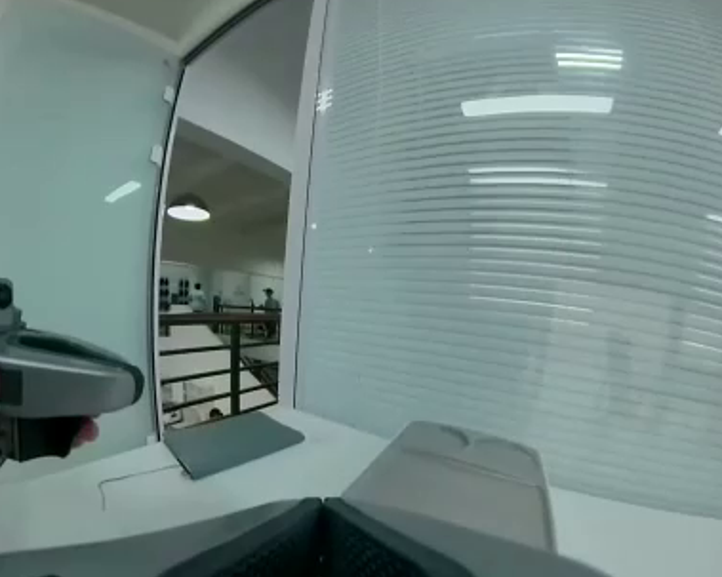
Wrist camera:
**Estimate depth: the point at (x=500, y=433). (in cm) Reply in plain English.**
From where the picture was taken, the point at (x=500, y=433) is about 43.8 centimetres away.

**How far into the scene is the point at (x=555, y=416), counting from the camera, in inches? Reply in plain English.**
The distance from the camera to the point at (x=555, y=416) is 15.9 inches.

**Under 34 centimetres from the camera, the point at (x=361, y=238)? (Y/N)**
N.

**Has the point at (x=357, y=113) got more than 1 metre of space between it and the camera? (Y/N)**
N.

